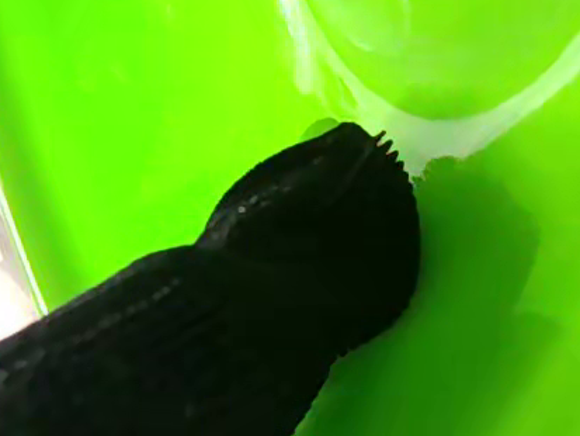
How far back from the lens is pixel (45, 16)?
15.4 cm.

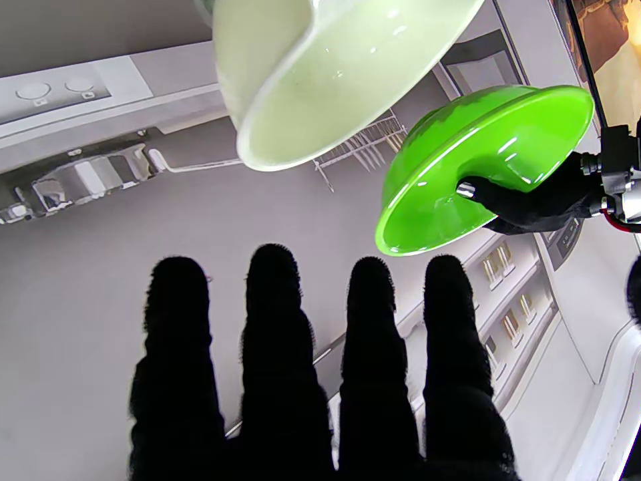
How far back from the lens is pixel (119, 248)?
41.4 cm.

